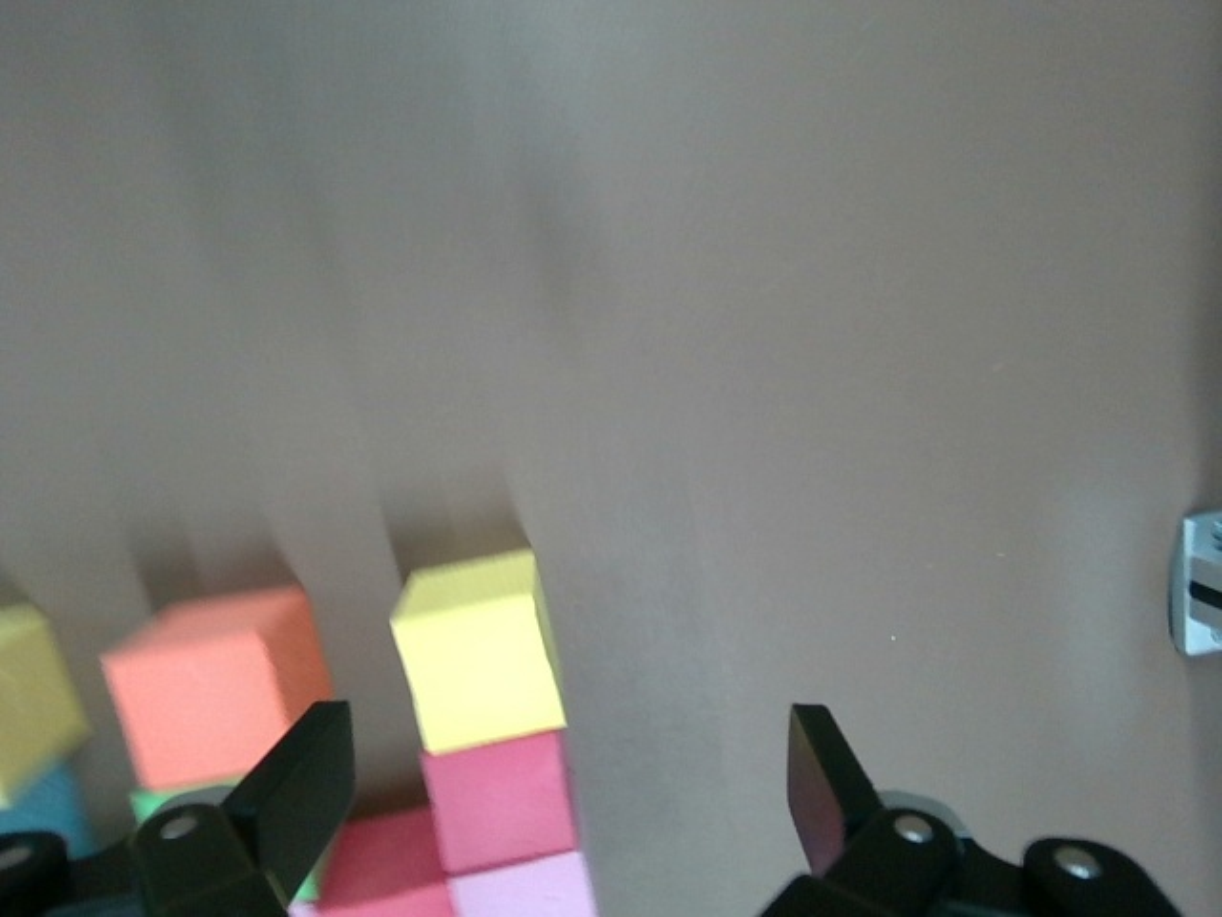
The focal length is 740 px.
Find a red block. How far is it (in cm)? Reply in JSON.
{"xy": [503, 807], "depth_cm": 31.1}
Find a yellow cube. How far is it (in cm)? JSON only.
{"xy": [468, 621], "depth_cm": 29.8}
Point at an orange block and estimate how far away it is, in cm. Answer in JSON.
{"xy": [222, 673], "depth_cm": 30.1}
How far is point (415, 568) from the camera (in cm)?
36.2
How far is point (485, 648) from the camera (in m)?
0.301
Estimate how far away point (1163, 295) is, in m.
0.376
